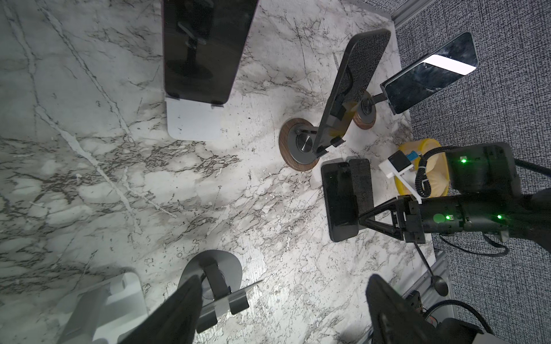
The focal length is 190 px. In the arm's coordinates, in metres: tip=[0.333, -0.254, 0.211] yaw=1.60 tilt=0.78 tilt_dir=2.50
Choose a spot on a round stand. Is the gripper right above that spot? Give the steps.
Round stand: pixel (295, 141)
Where the gripper would land: (204, 232)
Gap right in the picture ~ 0.144 m
Gap up in the picture ~ 0.138 m
Picture right, in the arm's axes = (cos(yaw), sin(yaw)) = (cos(1.60), sin(1.60)) = (-0.029, 1.000)
Picture up, in the arm's axes = (-sin(yaw), cos(yaw)) = (-1.000, -0.029)
Move = gap right * picture right + gap up * picture up = 0.144 * (-0.029, 1.000) + 0.138 * (-1.000, -0.029) = (-0.142, 0.140) m
Goal = tip + move = (0.333, -0.254) + (-0.142, 0.140) = (0.191, -0.114) m
Length of the move = sqrt((-0.142)**2 + 0.140**2) = 0.199 m
Lined up (within 0.02 m)? 0.199 >= 0.02, so no
